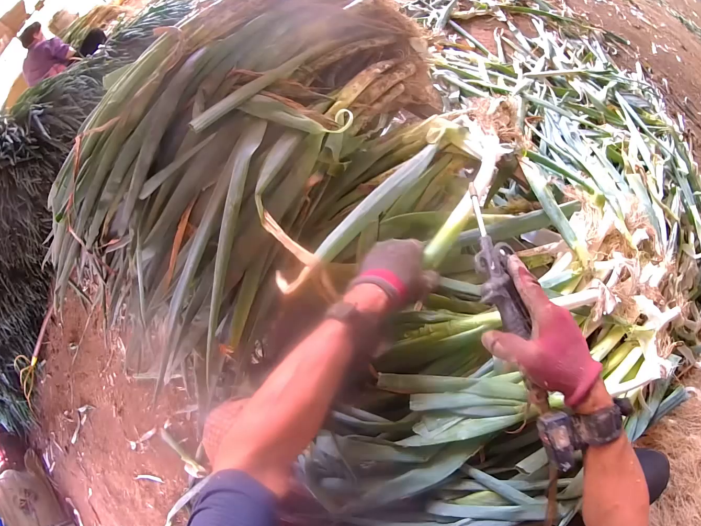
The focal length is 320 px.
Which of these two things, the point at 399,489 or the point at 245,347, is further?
the point at 245,347

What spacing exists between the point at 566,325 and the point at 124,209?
61.6 cm

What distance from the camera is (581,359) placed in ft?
0.776

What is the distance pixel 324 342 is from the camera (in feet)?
1.008

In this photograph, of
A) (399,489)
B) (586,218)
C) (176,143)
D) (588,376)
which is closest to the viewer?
(588,376)

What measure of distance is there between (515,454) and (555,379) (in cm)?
23.5

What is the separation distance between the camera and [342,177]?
1.761 ft

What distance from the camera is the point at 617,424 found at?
0.650 ft

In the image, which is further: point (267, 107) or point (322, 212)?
point (322, 212)

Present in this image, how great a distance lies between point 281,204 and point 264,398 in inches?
10.30

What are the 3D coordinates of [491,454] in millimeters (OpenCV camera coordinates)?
(204, 281, 378)

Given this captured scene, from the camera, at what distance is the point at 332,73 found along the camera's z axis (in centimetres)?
55.5

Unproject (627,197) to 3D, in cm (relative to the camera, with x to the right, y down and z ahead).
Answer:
(60.5, -16.3, 50.2)

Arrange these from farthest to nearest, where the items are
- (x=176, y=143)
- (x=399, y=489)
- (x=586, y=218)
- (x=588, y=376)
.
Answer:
(x=586, y=218) > (x=176, y=143) > (x=399, y=489) > (x=588, y=376)

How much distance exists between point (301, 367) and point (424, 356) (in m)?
0.223

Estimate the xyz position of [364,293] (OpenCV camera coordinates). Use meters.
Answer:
(0.015, 0.033, 0.346)

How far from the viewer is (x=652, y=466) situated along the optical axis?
0.267m

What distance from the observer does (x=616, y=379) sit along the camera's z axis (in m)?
0.367

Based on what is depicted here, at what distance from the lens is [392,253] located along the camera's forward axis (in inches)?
15.12

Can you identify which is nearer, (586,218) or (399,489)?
(399,489)

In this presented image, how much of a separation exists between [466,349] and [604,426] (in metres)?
0.252

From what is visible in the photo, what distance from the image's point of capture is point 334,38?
20.26 inches

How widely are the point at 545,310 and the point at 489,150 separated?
0.333 meters
